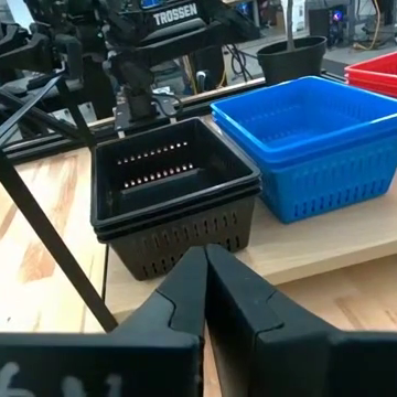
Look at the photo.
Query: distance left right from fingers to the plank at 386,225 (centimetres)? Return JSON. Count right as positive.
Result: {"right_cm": 15.2}
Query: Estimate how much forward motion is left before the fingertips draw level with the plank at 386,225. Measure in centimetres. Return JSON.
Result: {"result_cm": 14.6}
